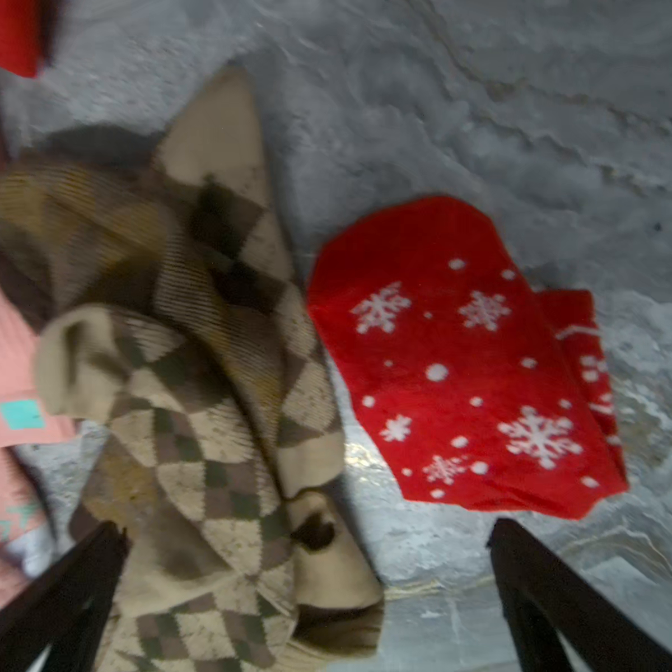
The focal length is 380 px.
What would you say the width of the Santa sock at (x=471, y=400) is (centimeters)? Just the number. 9.6
What's the depth to the Santa sock at (x=471, y=400) (centimeters)? Just the number. 15.0
